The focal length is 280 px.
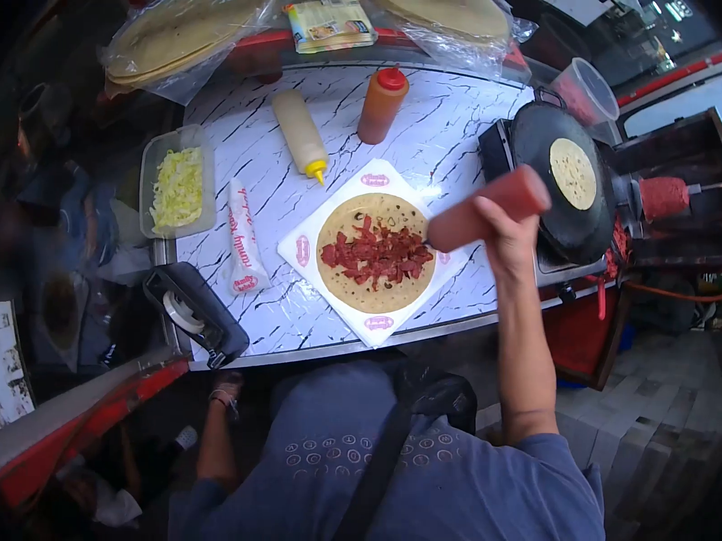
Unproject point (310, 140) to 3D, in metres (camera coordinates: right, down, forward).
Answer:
(-0.089, -0.228, 0.445)

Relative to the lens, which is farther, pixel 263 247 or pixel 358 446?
pixel 263 247

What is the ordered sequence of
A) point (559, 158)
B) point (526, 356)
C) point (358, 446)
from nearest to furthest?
point (358, 446) → point (526, 356) → point (559, 158)

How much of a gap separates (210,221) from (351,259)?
0.278 meters

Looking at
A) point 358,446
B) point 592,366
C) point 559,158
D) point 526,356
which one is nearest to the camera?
point 358,446

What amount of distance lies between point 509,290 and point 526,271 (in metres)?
0.039

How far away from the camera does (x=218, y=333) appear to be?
40.7 centimetres

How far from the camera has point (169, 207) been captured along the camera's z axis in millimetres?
405

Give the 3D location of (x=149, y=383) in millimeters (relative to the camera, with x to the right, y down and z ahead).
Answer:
(-330, 170, 309)

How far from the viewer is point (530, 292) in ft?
1.024

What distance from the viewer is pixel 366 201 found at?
1.640 ft

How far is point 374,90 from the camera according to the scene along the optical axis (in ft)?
1.165

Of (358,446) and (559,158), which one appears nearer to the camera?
(358,446)

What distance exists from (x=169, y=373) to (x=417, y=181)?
58.5 cm

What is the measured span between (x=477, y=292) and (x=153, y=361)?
630 mm

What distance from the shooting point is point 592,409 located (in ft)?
3.651

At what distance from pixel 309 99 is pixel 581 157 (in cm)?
60.3

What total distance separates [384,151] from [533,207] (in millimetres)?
334

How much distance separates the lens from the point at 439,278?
51.9cm

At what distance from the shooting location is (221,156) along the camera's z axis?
0.470m

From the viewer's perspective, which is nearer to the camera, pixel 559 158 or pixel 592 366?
pixel 559 158

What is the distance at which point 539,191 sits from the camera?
255 millimetres

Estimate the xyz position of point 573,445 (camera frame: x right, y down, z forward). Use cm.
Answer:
(133.4, 109.3, 108.8)
